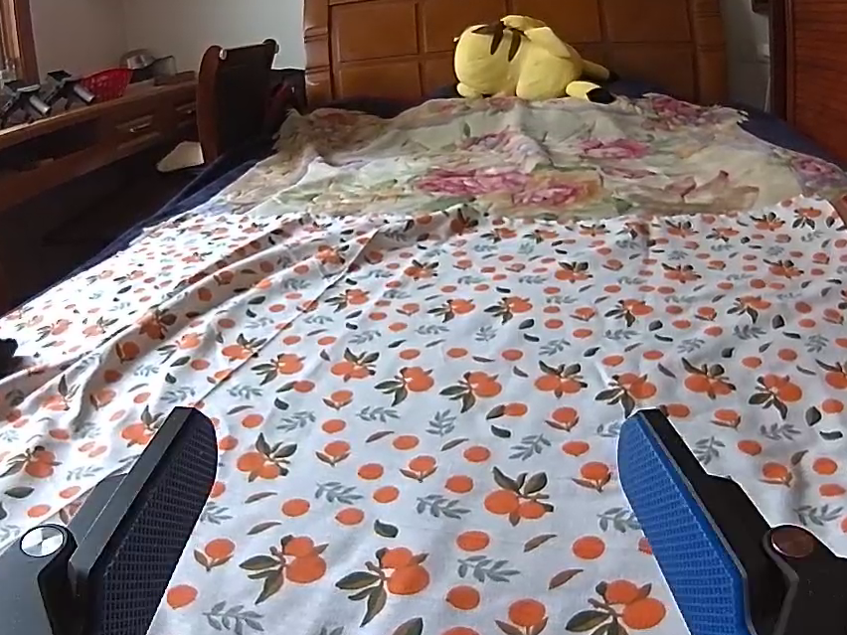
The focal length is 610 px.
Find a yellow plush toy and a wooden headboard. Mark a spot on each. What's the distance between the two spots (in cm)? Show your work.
Yellow plush toy: pixel (507, 59), depth ≈ 173.9 cm
Wooden headboard: pixel (380, 36), depth ≈ 198.9 cm
Gap in the image plane ≈ 42.8 cm
Depth gap = 198.9 - 173.9 = 25.0 cm
Distance = sqrt(gap in the image plane^2 + depth gap^2) = sqrt(42.8^2 + 25.0^2) = 49.6 cm
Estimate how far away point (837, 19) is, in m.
1.132
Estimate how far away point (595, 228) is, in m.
0.873
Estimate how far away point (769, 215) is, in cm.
79.7
